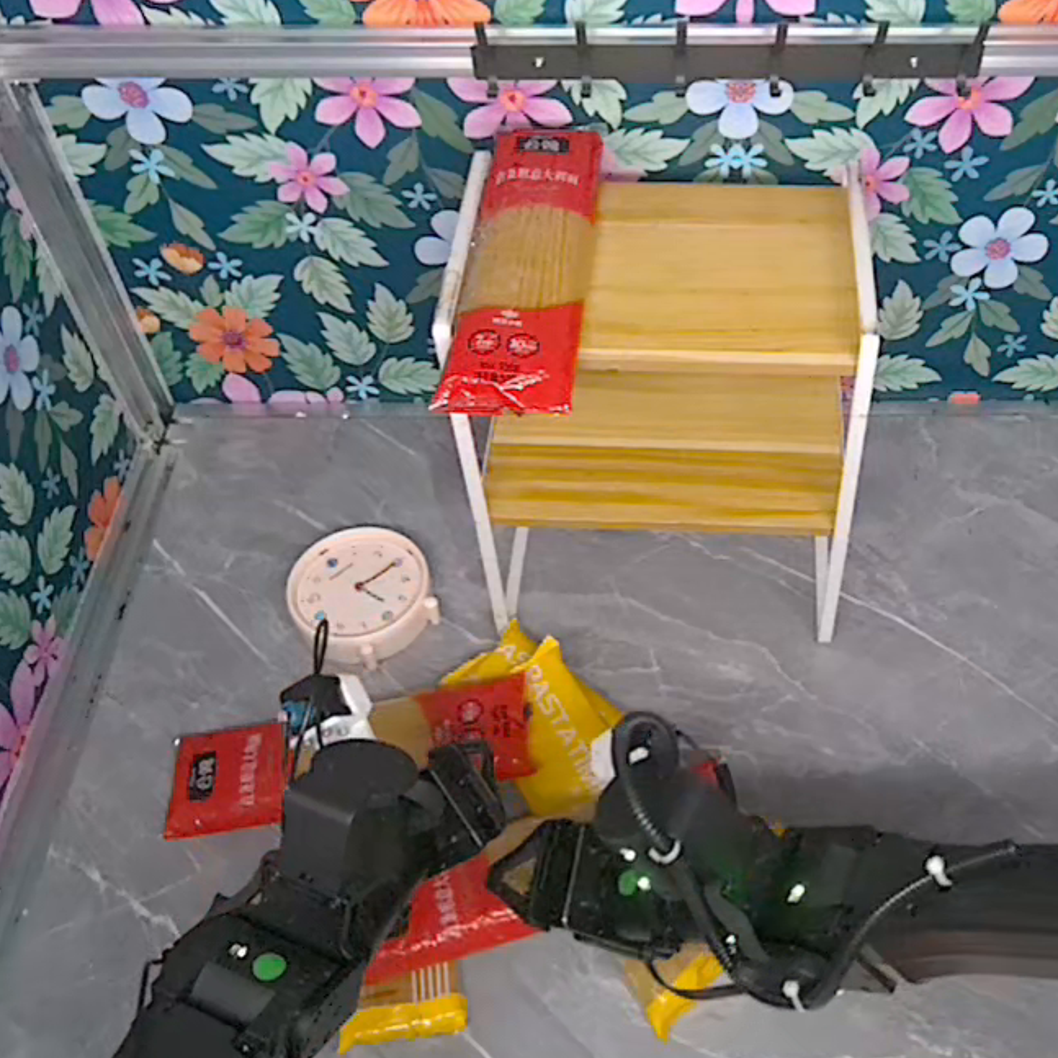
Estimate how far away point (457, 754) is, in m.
0.76
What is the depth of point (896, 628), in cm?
107.2
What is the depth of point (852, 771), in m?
0.98
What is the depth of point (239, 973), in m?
0.58
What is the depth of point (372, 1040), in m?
0.84
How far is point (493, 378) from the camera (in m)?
0.76
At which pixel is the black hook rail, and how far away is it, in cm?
(582, 61), 93.6 cm
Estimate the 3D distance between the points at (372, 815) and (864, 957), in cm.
26.4
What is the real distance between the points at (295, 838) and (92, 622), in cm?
62.1
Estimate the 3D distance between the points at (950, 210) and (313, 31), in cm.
56.8
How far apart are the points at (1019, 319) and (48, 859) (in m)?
0.99
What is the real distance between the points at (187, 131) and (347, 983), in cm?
74.1
